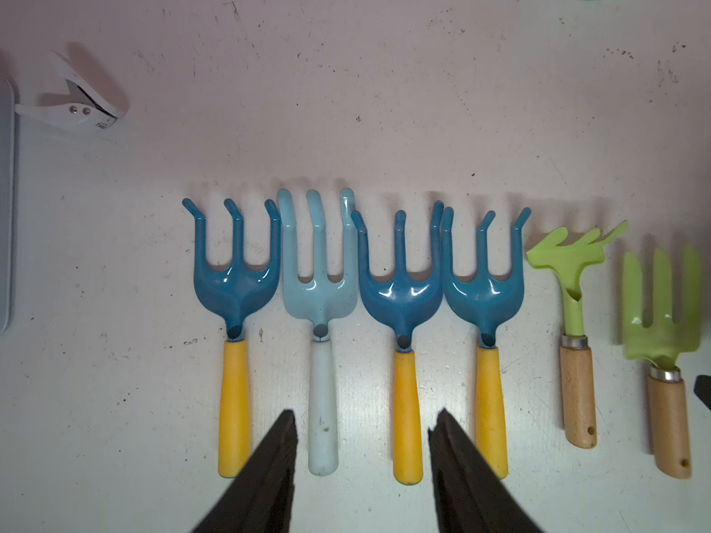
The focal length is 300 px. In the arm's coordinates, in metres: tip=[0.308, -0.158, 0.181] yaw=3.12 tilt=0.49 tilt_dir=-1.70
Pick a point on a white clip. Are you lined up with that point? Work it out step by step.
White clip: at (77, 115)
Going straight down, the gripper lands at: (351, 322)
Error right in the image ≈ -0.208 m
Error up in the image ≈ 0.155 m
Image right, in the arm's axes = (cos(yaw), sin(yaw)) = (cos(3.12), sin(3.12)) = (-1.000, 0.022)
Image up, in the arm's axes = (-sin(yaw), cos(yaw)) = (-0.022, -1.000)
Move = error right * image right + error up * image up = -0.208 * (-1.000, 0.022) + 0.155 * (-0.022, -1.000) = (0.205, -0.160) m
Goal = tip + move = (0.308, -0.158) + (0.205, -0.160) = (0.513, -0.318) m
Length of the move = sqrt(0.205^2 + (-0.160)^2) = 0.260 m
Lined up (within 0.02 m)? 0.260 >= 0.02, so no
